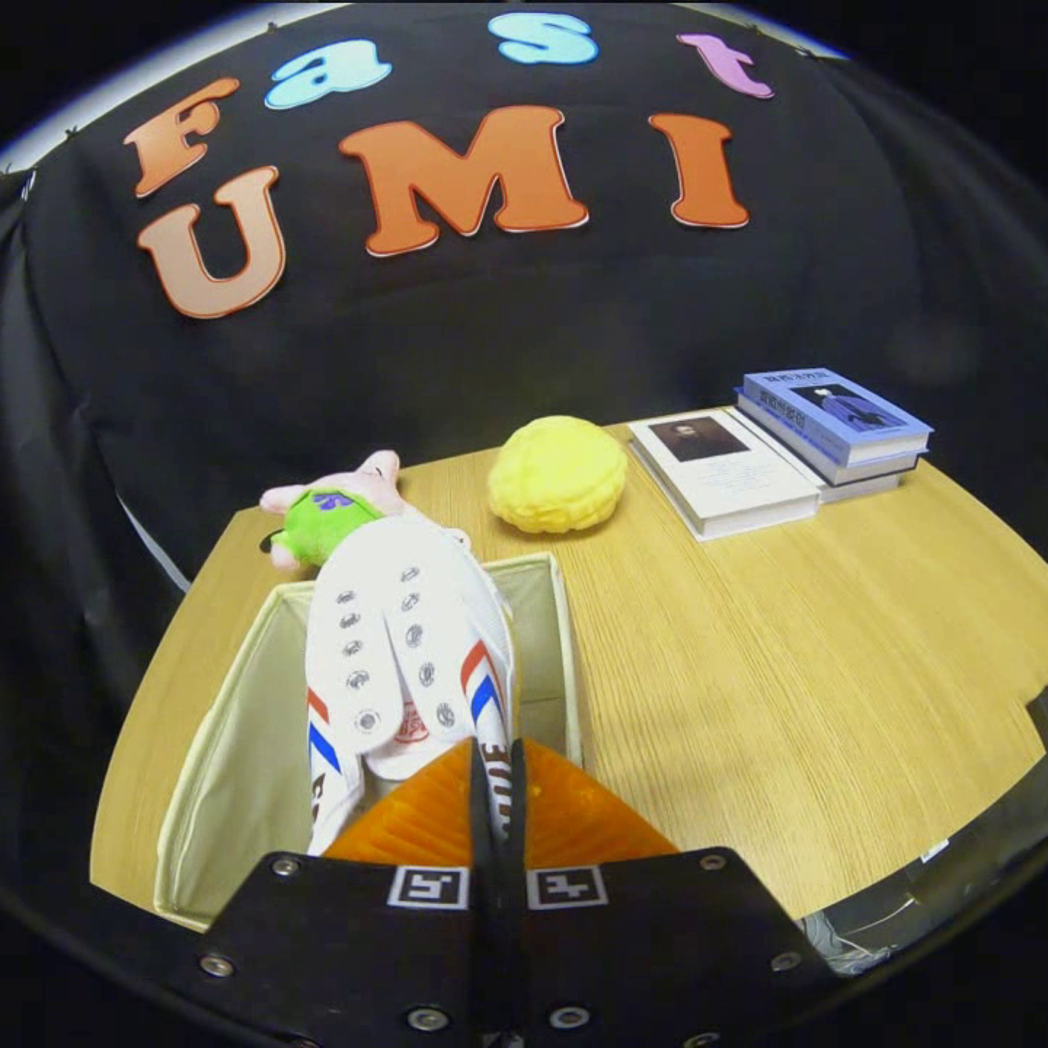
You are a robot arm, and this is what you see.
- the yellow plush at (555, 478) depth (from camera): 47.5 cm
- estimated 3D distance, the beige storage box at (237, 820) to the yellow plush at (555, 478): 42.9 cm
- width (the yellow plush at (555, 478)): 14.5 cm
